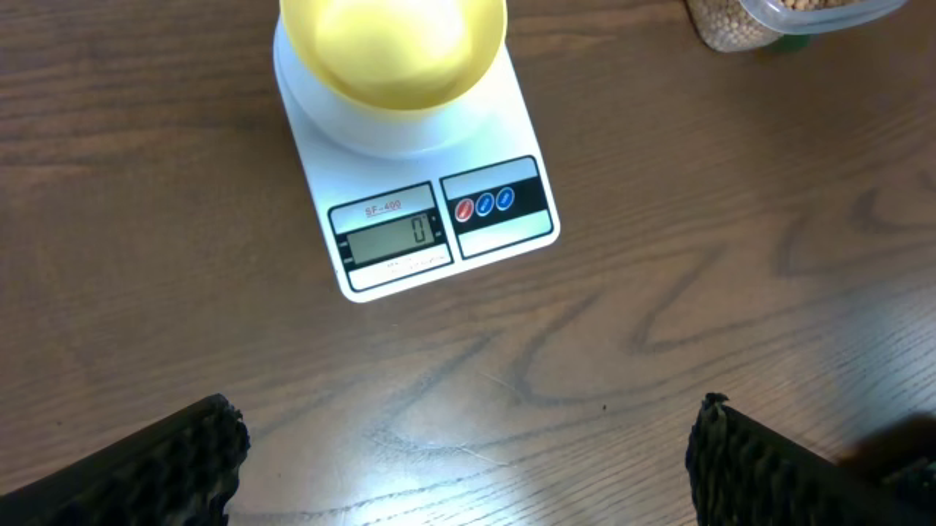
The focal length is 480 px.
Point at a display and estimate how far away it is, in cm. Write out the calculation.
Pixel: (404, 234)
Endpoints: (351, 249), (430, 227)
Size in the image = sqrt((430 - 351)^2 + (249 - 227)^2) = 82 px
Actual size ≈ 5.2 cm
Depth = focal length * actual size / size in the image = 480 * 5.2 / 82 = 30.4 cm
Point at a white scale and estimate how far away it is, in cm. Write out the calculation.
Pixel: (430, 184)
Endpoints: (304, 167), (523, 102)
Size in the image = sqrt((523 - 304)^2 + (167 - 102)^2) = 228 px
Actual size ≈ 15.0 cm
Depth = focal length * actual size / size in the image = 480 * 15.0 / 228 = 31.6 cm
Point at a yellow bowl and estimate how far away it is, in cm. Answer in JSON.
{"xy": [401, 53], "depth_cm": 29.0}
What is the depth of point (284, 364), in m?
0.300
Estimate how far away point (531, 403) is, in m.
0.328
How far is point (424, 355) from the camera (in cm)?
31.8
